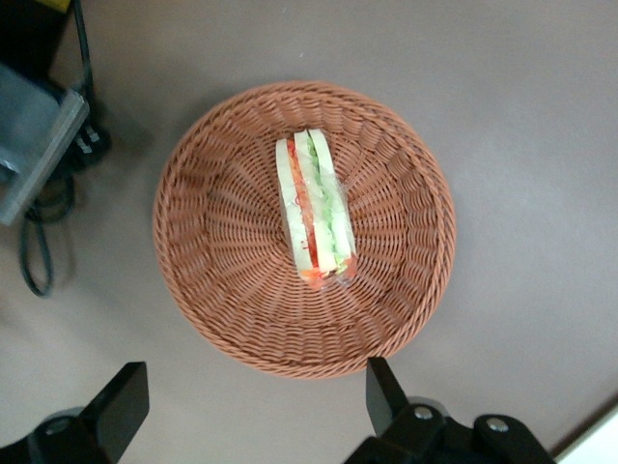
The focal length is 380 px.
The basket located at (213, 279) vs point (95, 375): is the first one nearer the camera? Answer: Yes.
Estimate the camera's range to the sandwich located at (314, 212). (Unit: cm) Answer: Roughly 30.0 cm.
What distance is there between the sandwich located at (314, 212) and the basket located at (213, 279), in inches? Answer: Roughly 7.0 in.
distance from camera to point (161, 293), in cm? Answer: Roughly 45.3 cm.
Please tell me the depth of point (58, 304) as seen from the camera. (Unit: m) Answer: Roughly 0.474 m.
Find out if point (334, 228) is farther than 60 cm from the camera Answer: No.
